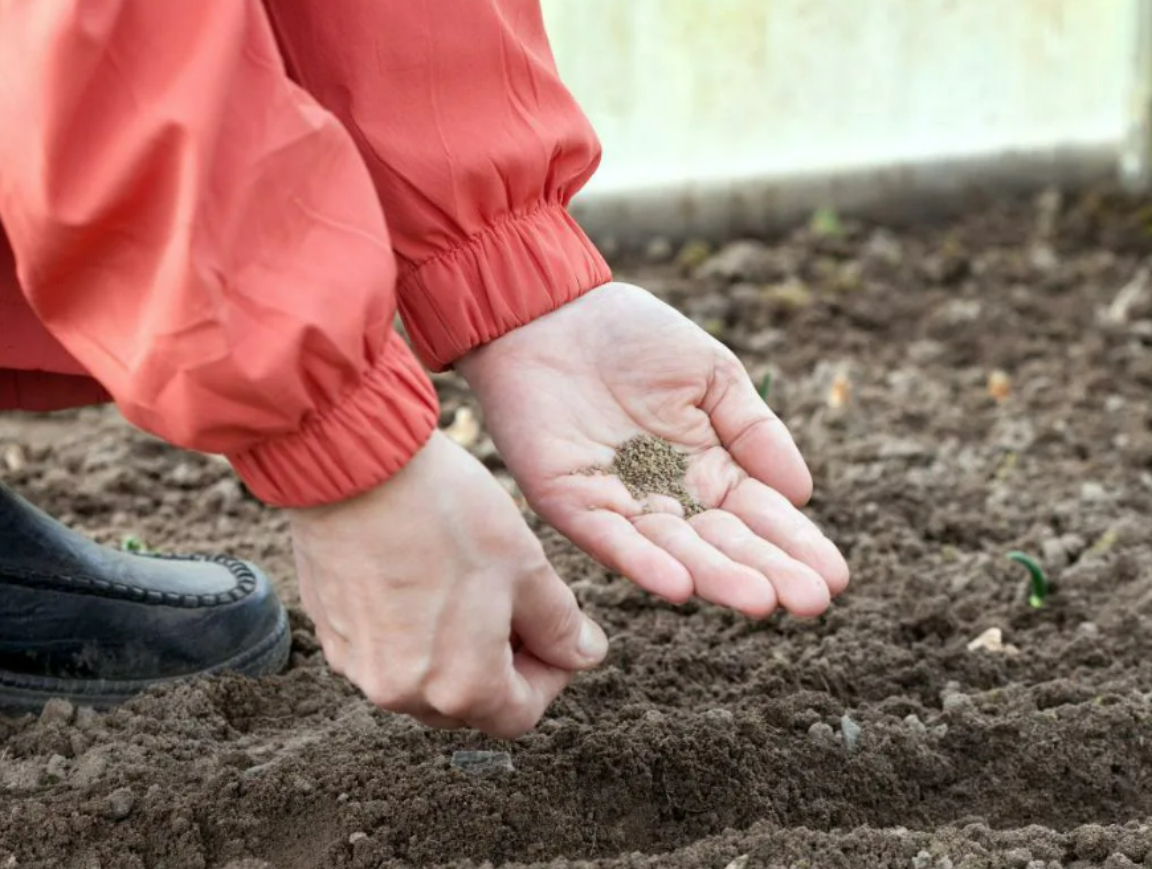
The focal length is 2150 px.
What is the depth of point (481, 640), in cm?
81.2
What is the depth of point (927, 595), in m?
1.11
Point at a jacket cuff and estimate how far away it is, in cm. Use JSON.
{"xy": [498, 282], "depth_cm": 92.7}
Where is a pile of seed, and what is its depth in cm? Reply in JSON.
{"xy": [653, 470], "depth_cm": 93.6}
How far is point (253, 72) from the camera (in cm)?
77.5
